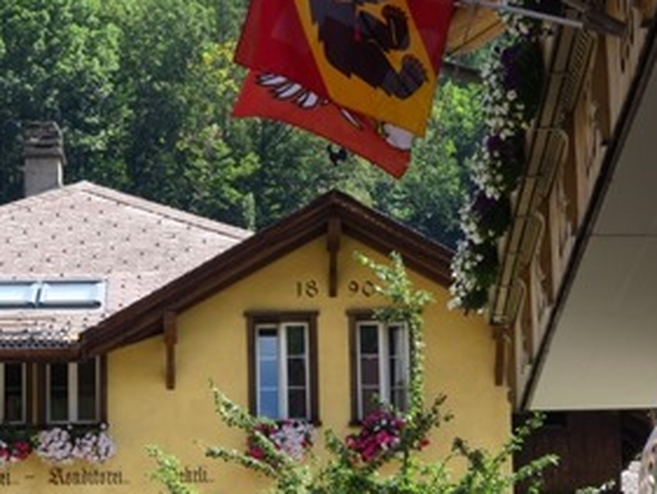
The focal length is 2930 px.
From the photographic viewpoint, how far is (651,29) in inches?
518

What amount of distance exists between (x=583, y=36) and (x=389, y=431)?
2059cm

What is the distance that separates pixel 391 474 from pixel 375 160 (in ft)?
63.1

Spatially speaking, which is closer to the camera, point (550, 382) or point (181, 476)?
point (550, 382)

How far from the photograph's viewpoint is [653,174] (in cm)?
1563

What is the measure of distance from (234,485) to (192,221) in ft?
23.0

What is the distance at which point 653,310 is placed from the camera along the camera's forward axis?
1944 cm

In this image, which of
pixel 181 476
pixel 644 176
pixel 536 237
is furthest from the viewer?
pixel 181 476

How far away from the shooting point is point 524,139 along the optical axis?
59.0 feet

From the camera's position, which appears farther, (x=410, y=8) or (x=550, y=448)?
(x=550, y=448)

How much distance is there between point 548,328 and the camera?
1974cm

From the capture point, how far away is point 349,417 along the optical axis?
37454 mm

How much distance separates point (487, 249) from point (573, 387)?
3032mm

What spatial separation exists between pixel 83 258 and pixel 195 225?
8.91 ft

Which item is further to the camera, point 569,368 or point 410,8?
point 569,368

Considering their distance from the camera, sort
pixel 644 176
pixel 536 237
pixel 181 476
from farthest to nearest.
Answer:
pixel 181 476 → pixel 536 237 → pixel 644 176

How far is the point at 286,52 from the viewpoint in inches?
668

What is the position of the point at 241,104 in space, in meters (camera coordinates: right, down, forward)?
(-0.52, -0.86, 17.65)

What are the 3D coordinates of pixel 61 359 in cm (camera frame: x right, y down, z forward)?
(-338, 142, 3705)

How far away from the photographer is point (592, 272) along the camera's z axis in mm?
18013

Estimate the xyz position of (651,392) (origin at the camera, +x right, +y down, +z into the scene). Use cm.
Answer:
(253, 114, 2310)

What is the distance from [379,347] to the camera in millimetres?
37707

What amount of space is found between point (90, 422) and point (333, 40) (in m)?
21.4
